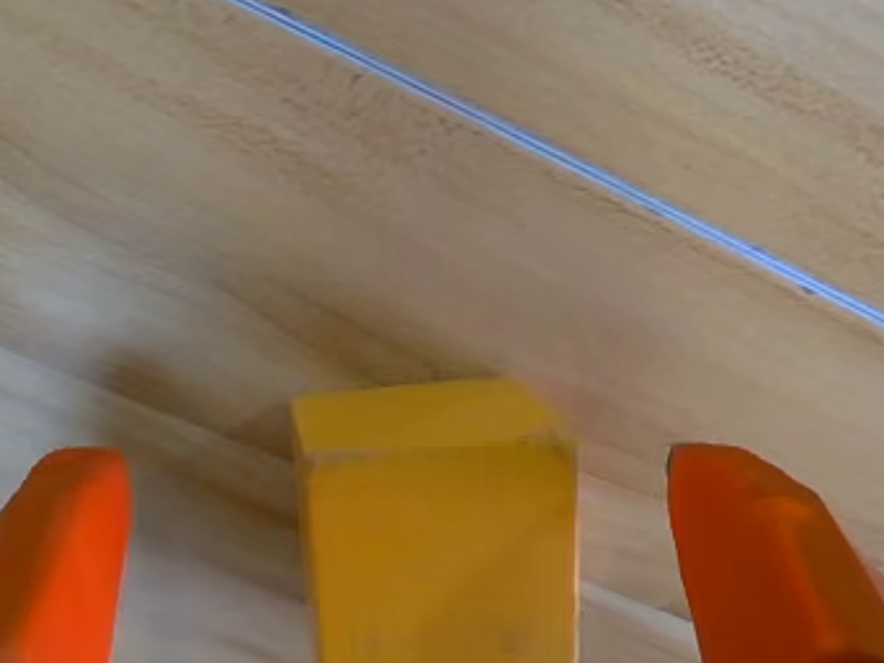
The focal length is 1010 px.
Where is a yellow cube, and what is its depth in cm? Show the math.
Location: (439, 488)
Edge pixels: (304, 553), (576, 532)
Size in the image = sqrt((576 - 304)^2 + (553 - 532)^2) = 273 px
True size ≈ 3.9 cm
Depth = focal length * true size / size in the image = 1010 * 3.9 / 273 = 14.4 cm
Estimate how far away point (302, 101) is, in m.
0.16
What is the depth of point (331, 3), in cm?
16.0
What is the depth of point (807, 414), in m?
0.19
